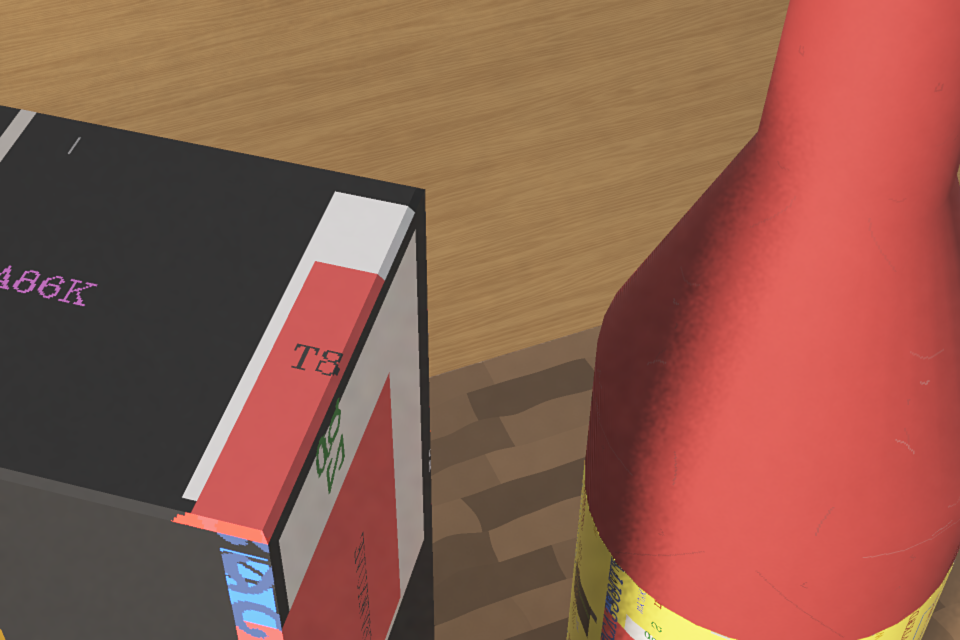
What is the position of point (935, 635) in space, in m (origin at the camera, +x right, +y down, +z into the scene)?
(0.136, 0.094, 0.458)

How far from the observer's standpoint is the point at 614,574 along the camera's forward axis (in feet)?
0.98

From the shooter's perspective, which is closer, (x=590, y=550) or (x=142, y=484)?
(x=142, y=484)

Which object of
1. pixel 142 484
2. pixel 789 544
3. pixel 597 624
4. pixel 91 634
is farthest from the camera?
pixel 597 624

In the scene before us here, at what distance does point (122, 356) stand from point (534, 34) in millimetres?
2090

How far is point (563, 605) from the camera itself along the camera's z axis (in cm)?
46.4

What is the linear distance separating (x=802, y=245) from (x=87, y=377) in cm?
12.4

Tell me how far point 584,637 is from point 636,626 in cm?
3.2

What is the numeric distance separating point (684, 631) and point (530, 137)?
1.78 meters

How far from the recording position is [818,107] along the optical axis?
224 mm

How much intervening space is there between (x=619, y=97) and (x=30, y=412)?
1996 millimetres

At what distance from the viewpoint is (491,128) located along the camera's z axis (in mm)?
2061

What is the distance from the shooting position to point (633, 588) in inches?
11.62

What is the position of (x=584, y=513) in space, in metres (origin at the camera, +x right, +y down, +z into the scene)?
(0.021, 0.039, 0.312)

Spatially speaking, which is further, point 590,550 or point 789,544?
point 590,550

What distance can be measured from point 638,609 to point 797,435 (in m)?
0.06

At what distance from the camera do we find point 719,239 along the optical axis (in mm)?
251

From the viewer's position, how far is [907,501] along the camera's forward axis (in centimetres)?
25.7

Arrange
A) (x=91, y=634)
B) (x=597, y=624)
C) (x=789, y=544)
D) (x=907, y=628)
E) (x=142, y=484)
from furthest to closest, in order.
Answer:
(x=597, y=624) → (x=907, y=628) → (x=789, y=544) → (x=91, y=634) → (x=142, y=484)

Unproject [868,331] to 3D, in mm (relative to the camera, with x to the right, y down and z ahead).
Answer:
(62, 2, 242)

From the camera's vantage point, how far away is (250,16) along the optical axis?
222.3 cm

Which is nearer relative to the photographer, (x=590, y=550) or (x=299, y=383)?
(x=299, y=383)

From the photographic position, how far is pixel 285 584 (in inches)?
5.97
